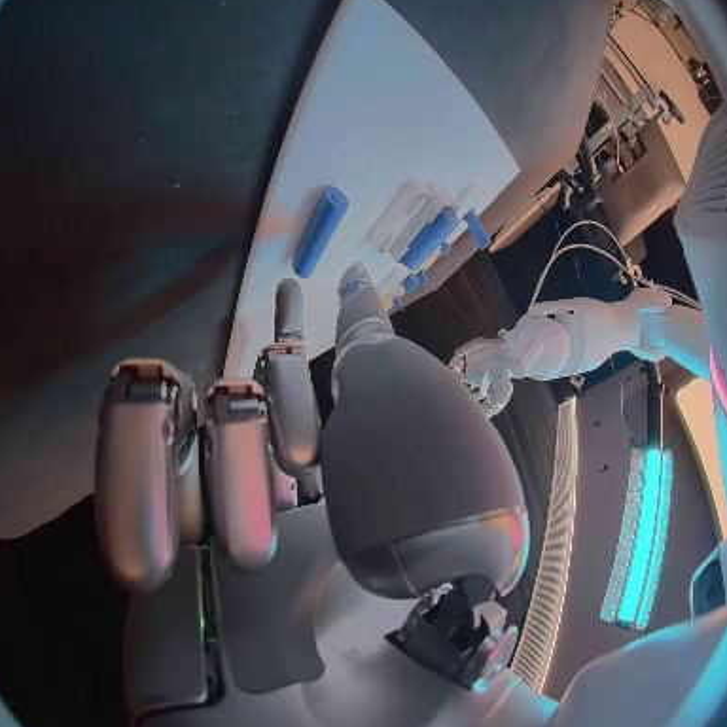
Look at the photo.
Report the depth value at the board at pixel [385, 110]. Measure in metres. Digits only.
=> 0.097
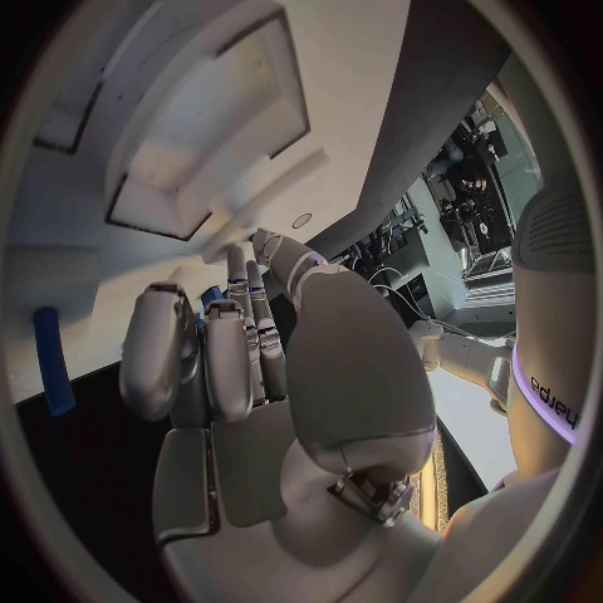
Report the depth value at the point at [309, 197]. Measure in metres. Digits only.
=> 0.133
